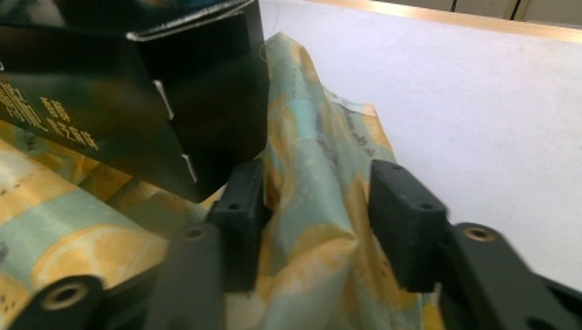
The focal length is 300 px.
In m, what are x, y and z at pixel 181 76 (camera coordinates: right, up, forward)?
(-0.029, 0.024, 0.079)

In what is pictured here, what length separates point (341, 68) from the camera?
1.100ft

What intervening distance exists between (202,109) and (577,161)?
25.5cm

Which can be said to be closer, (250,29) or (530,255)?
(250,29)

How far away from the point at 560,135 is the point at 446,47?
0.512 ft

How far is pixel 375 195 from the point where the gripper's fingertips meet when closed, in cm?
2.5

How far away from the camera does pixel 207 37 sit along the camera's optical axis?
0.081 meters

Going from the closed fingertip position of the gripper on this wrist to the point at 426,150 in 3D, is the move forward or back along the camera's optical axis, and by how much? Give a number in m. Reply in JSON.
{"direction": "forward", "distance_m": 0.123}

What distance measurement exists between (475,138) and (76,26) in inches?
10.15

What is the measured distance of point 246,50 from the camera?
0.092 meters

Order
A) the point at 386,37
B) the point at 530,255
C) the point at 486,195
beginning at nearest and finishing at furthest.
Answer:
the point at 530,255
the point at 486,195
the point at 386,37

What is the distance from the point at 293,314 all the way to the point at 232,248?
2.2 cm

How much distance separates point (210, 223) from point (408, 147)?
203 millimetres

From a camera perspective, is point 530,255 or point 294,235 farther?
point 530,255

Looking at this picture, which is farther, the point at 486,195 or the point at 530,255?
the point at 486,195

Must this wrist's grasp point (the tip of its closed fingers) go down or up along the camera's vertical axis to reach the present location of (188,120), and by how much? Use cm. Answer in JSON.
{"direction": "up", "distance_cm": 2.1}

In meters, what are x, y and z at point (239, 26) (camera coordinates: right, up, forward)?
(-0.015, 0.041, 0.087)

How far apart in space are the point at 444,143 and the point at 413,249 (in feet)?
0.622

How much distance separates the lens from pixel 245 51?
0.092 metres

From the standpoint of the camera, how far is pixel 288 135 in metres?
0.097

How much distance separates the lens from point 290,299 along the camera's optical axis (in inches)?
2.63

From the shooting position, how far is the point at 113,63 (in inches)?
3.12

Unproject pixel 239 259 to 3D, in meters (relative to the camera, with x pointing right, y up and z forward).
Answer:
(-0.013, -0.024, 0.077)

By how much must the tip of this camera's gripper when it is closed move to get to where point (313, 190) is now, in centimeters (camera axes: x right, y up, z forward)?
(-0.3, 0.2, -3.1)

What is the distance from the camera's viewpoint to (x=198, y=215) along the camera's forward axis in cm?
18.3

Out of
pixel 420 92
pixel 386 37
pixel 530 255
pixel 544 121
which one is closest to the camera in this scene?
pixel 530 255

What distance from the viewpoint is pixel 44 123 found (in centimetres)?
16.0
